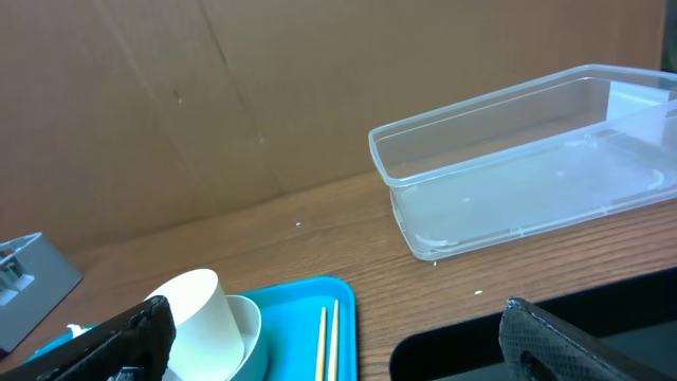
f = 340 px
Could you estimate how far the spot at 135,84 is from the camera?
Options: 14.2 cm | 22.6 cm | 35.9 cm | 57.0 cm
Answer: 57.0 cm
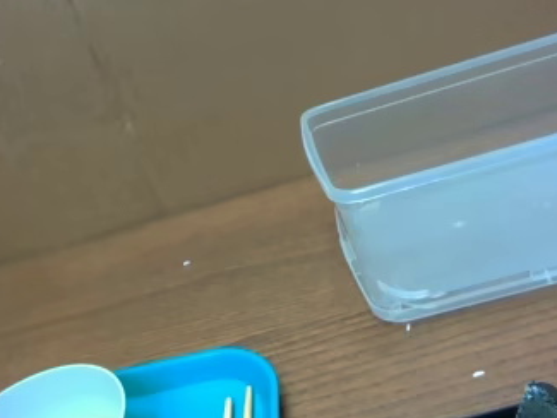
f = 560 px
Could you estimate how far the spot at 12,262 is from the camera?
Options: 66.8 cm | 107.9 cm
Answer: 66.8 cm
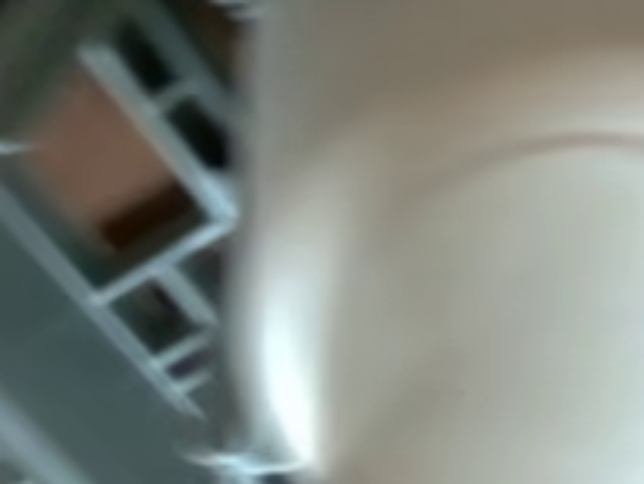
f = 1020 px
Could you estimate how far the spot at 89,23 is from the camera?
Options: 13.7 cm | 62.9 cm | 29.4 cm | 6.4 cm
Answer: 13.7 cm
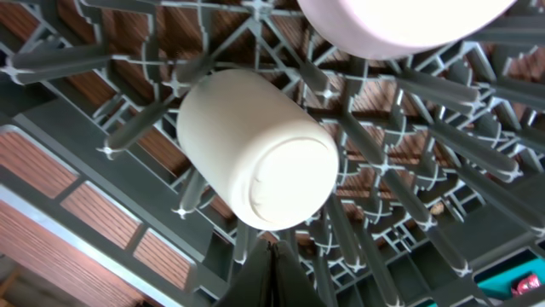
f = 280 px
Could you estimate how far the spot at 44,112 is from the camera?
Options: 12.2 cm | 18.3 cm
Answer: 18.3 cm
